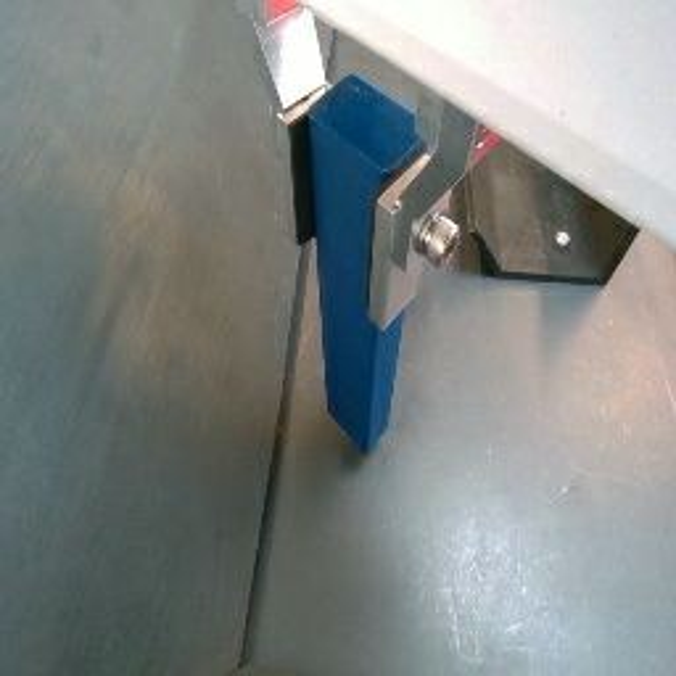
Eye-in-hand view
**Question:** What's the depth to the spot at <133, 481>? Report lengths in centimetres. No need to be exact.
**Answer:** 19 centimetres

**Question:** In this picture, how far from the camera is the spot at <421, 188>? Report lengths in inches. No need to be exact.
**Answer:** 4 inches

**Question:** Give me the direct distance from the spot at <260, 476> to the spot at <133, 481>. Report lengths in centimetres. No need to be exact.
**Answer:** 7 centimetres

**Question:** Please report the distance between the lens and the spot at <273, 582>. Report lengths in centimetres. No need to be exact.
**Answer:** 22 centimetres

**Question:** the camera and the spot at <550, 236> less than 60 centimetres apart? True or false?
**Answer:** True

